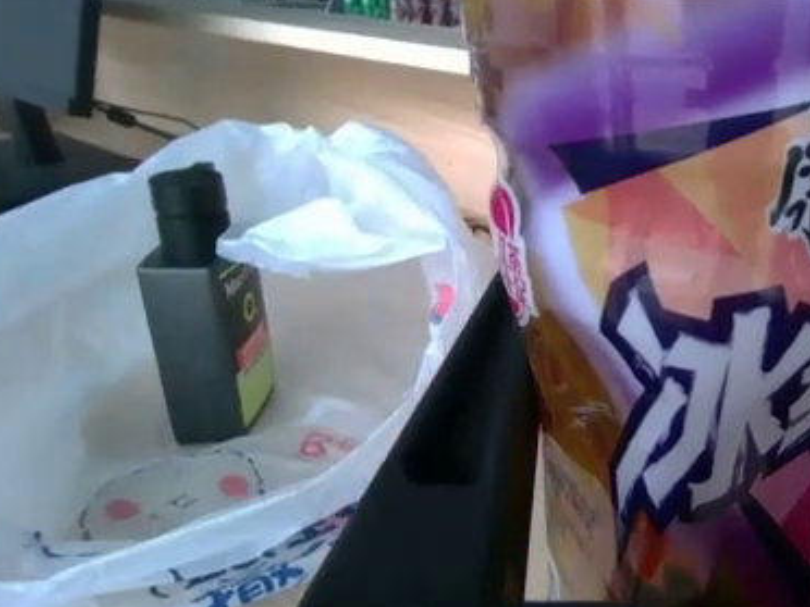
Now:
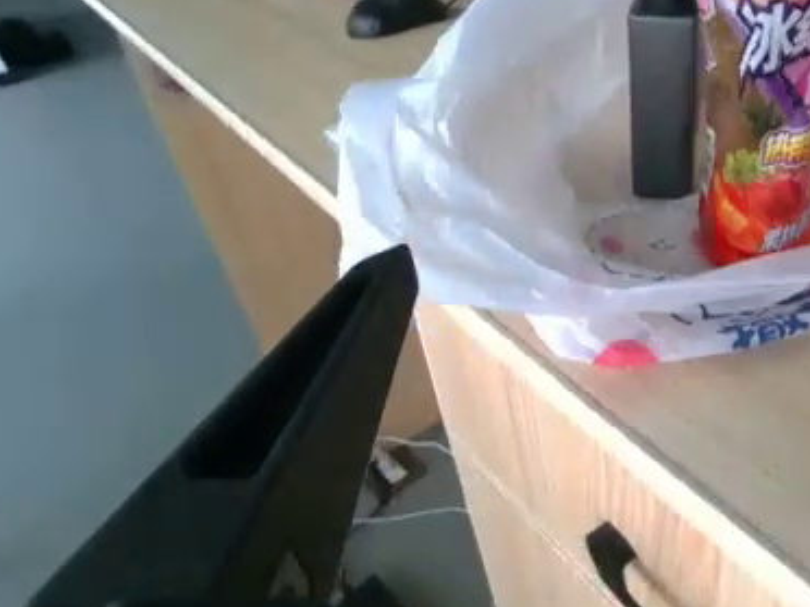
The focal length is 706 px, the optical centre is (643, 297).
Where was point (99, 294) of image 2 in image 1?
out of view
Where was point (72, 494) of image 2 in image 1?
out of view
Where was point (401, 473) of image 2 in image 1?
out of view
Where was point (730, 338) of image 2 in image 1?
[227, 596]
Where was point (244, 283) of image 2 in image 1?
out of view
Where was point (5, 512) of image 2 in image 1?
out of view
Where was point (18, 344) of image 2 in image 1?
out of view
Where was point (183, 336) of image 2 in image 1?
out of view
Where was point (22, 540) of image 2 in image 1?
out of view
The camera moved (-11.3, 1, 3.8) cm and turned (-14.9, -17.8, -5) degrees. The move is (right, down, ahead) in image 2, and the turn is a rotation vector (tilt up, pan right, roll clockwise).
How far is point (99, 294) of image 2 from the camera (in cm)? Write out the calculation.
In image 1: out of view, so can't triangulate
Depth ≈ 189.5 cm
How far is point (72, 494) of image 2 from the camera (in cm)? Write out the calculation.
In image 1: out of view, so can't triangulate
Depth ≈ 141.4 cm
